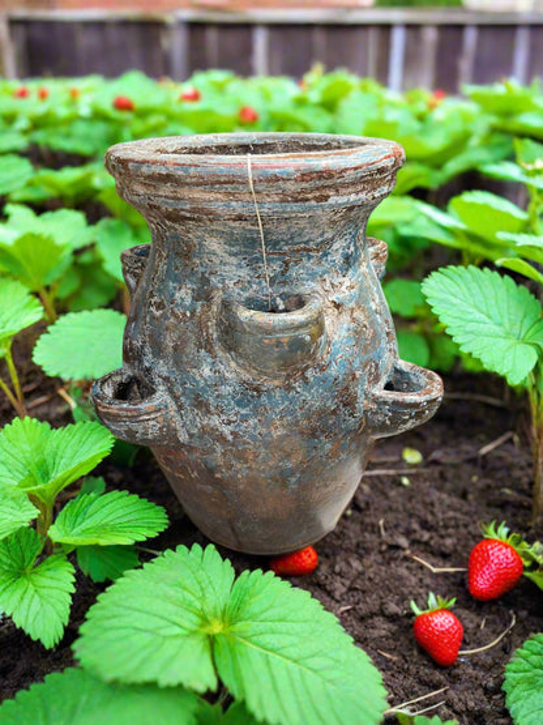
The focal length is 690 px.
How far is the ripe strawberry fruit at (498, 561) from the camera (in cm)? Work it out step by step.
Opposite edges: (494, 522), (494, 599)
Physical size ≈ 5.3 cm
Apparent size = 599 - 522 = 77 px
Distance from the camera = focal length · physical size / apparent size = 690 · 5.3 / 77 = 47.5 cm
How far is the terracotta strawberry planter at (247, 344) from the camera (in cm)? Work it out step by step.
Opposite edges: (268, 132), (268, 555)
Physical size ≈ 23.1 cm
Apparent size = 555 - 132 = 423 px
Distance from the camera = focal length · physical size / apparent size = 690 · 23.1 / 423 = 37.7 cm
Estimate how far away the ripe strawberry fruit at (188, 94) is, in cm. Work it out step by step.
Opposite edges: (179, 96), (201, 96)
Physical size ≈ 3.3 cm
Apparent size = 201 - 179 = 22 px
Distance from the camera = focal length · physical size / apparent size = 690 · 3.3 / 22 = 103.5 cm
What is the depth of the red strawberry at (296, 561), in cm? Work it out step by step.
Opposite edges: (271, 569), (317, 553)
Physical size ≈ 3.4 cm
Apparent size = √((317 - 271)² + (569 - 553)²) = 49 px
Distance from the camera = focal length · physical size / apparent size = 690 · 3.4 / 49 = 47.9 cm
